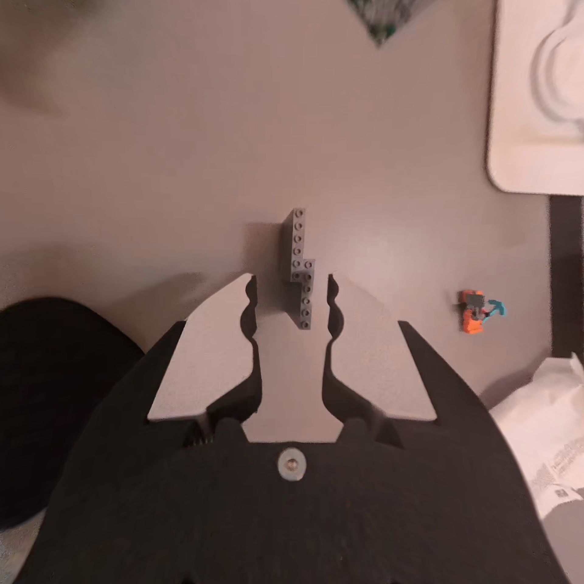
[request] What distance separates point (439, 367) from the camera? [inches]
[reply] 2.9 in
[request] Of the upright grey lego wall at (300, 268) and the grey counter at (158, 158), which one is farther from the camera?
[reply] the grey counter
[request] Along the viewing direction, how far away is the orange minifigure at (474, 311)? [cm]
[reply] 24.2 cm
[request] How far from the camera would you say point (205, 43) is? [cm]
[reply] 19.4 cm
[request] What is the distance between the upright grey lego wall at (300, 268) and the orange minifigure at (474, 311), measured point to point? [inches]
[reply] 7.7 in
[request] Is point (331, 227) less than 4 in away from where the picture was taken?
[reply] no
